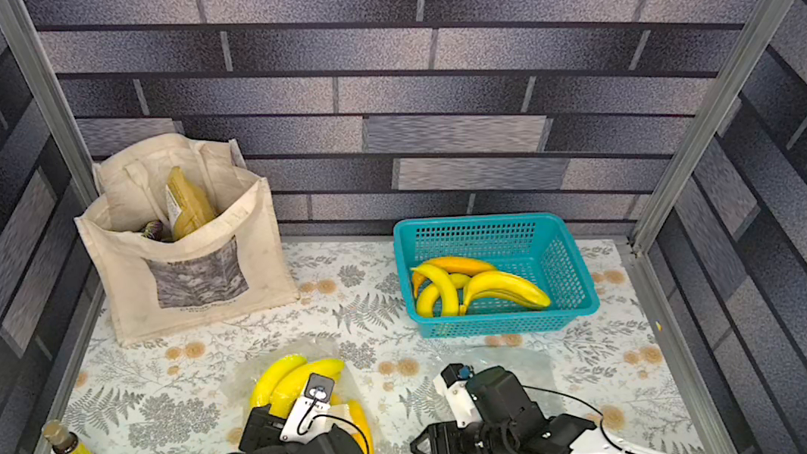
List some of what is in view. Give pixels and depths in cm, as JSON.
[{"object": "yellow item in tote", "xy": [196, 208], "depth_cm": 95.7}, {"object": "beige canvas tote bag", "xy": [238, 264], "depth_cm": 98.6}]
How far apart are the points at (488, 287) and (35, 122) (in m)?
0.878
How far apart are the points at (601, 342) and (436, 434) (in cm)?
47.7
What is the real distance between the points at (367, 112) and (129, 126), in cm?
45.7
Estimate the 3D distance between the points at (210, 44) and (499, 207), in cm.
67.8
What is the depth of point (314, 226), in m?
1.254
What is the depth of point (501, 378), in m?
0.690
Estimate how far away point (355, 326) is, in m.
1.091
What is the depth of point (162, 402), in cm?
97.9
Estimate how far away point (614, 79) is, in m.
0.992
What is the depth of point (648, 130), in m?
1.066
